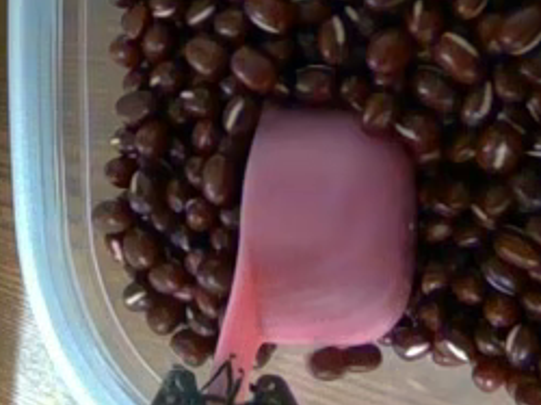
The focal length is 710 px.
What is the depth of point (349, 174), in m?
0.10
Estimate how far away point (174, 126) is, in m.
0.12
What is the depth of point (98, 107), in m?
0.13
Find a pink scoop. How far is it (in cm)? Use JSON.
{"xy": [323, 260], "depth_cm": 10.2}
